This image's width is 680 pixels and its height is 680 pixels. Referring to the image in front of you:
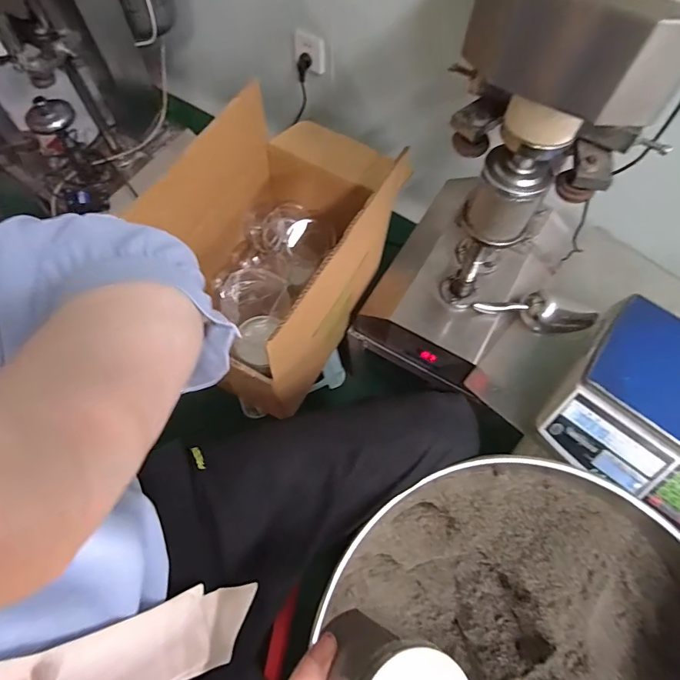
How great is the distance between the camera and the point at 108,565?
0.278 m

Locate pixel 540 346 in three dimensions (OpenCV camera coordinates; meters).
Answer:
(0.373, 0.012, 0.809)

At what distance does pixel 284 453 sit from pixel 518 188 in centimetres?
43.4

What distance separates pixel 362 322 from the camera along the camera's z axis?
0.898 meters

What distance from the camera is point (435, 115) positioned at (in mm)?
1127

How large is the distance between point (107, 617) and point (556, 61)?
1.710 feet

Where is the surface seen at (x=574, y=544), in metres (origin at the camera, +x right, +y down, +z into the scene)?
(0.306, 0.267, 0.568)

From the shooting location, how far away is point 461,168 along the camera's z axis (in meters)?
1.199

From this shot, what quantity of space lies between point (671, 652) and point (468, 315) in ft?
1.838

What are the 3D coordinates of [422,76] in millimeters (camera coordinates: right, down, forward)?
(206, -657, 1082)

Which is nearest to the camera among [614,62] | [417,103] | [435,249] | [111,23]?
[614,62]

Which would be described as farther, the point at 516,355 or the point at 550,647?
the point at 516,355

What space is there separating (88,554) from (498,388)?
2.255ft

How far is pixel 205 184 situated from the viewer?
2.340 ft

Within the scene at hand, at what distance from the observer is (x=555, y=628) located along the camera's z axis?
0.534 m

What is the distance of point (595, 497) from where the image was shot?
1.941ft

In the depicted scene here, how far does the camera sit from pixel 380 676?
259 millimetres

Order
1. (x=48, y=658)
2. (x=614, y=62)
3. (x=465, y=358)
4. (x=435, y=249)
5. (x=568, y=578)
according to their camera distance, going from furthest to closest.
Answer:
(x=435, y=249), (x=465, y=358), (x=568, y=578), (x=614, y=62), (x=48, y=658)

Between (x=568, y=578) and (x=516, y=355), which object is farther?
(x=516, y=355)

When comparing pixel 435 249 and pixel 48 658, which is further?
pixel 435 249

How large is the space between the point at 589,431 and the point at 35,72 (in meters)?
1.232

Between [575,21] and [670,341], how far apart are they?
0.566 m

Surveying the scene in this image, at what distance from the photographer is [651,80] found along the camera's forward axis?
0.333 metres
